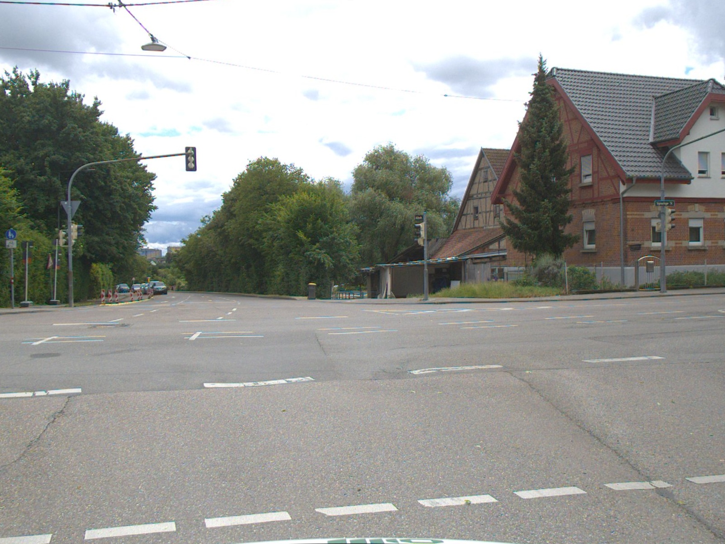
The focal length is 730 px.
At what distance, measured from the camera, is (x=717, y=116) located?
3458 cm

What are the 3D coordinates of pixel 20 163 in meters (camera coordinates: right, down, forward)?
(-21.41, -6.44, 45.30)

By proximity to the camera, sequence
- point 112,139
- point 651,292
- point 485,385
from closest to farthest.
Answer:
point 485,385
point 651,292
point 112,139

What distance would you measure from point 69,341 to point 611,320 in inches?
482

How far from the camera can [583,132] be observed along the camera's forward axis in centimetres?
3541

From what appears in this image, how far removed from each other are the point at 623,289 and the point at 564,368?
2085cm

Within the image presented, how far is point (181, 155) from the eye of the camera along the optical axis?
102 feet

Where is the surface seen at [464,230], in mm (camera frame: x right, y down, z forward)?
(8615, -3396, 62119)

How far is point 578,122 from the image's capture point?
3573cm

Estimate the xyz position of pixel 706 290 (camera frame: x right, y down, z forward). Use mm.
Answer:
(13452, 689, 28948)

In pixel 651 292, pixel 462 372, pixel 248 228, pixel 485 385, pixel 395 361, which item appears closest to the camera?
pixel 485 385

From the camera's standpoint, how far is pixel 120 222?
51.8 meters

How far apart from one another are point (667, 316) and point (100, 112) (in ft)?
131

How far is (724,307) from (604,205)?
46.4 feet

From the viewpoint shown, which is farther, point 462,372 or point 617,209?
point 617,209

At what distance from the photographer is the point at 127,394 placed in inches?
339

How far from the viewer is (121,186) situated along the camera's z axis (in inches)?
1992

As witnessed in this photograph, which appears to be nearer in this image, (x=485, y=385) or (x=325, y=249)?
(x=485, y=385)

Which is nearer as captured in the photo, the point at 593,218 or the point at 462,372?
the point at 462,372

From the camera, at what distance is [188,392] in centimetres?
874

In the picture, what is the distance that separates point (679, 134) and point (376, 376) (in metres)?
28.0

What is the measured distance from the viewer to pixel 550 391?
8614 millimetres

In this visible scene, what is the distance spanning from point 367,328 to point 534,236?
18.7 metres
